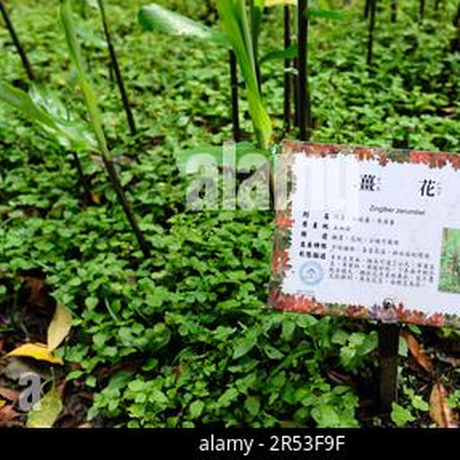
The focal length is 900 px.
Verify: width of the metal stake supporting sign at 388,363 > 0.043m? No
